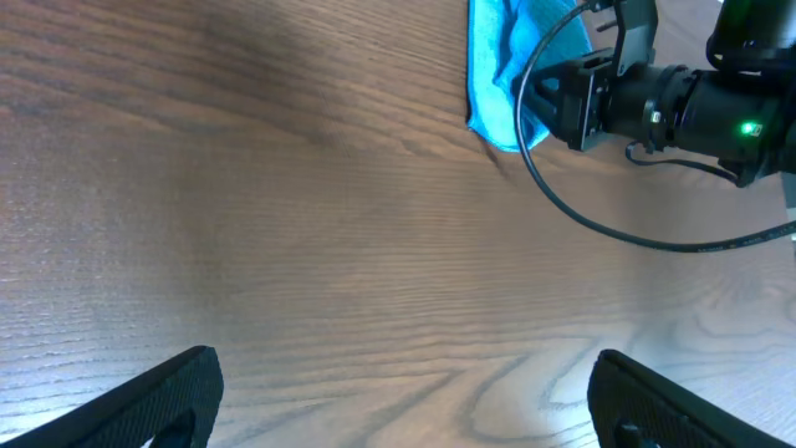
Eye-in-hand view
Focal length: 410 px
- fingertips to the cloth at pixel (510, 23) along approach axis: 38.6 centimetres
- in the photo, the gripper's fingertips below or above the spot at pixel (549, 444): above
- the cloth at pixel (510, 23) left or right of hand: right
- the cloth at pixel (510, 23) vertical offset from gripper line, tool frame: up 7.7 centimetres
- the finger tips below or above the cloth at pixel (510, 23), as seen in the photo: below
